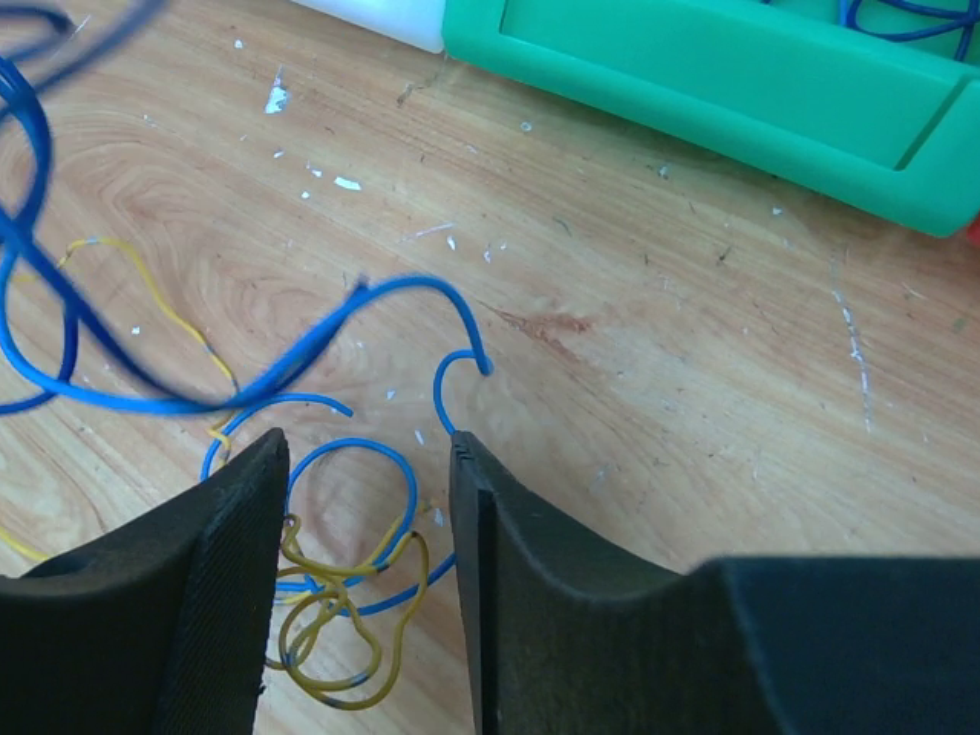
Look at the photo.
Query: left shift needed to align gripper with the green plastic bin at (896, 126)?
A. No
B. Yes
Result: A
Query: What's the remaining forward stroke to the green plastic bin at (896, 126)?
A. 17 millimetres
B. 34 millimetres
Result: B
